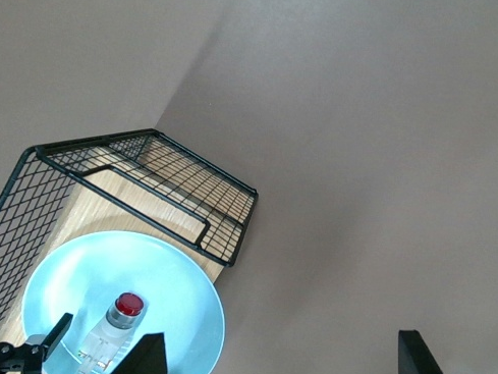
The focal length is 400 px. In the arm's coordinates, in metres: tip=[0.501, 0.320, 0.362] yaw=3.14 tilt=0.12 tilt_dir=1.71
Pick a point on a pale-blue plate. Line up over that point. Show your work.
Pale-blue plate: pixel (100, 266)
Going straight down, the gripper lands at: (292, 175)
Error right in the image ~ -0.176 m
Error up in the image ~ -0.048 m
Image right, in the arm's axes = (cos(yaw), sin(yaw)) = (cos(3.14), sin(3.14)) = (-1.000, 0.002)
Image up, in the arm's axes = (-sin(yaw), cos(yaw)) = (-0.002, -1.000)
Move = error right * image right + error up * image up = -0.176 * (-1.000, 0.002) + (-0.048) * (-0.002, -1.000) = (0.176, 0.048) m
New position = tip + move = (0.501, 0.320) + (0.176, 0.048) = (0.677, 0.368) m
Length of the move = sqrt(0.176**2 + 0.048**2) = 0.182 m
Already lined up (within 0.02 m)? 0.182 >= 0.02, so no
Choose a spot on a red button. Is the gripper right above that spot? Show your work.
Red button: pixel (129, 305)
Going straight down, the gripper lands at: (292, 175)
Error right in the image ~ -0.150 m
Error up in the image ~ -0.084 m
Image right, in the arm's axes = (cos(yaw), sin(yaw)) = (cos(3.14), sin(3.14)) = (-1.000, 0.002)
Image up, in the arm's axes = (-sin(yaw), cos(yaw)) = (-0.002, -1.000)
Move = error right * image right + error up * image up = -0.150 * (-1.000, 0.002) + (-0.084) * (-0.002, -1.000) = (0.150, 0.084) m
New position = tip + move = (0.501, 0.320) + (0.150, 0.084) = (0.651, 0.404) m
Length of the move = sqrt(0.150**2 + 0.084**2) = 0.172 m
Lined up (within 0.02 m)? 0.172 >= 0.02, so no
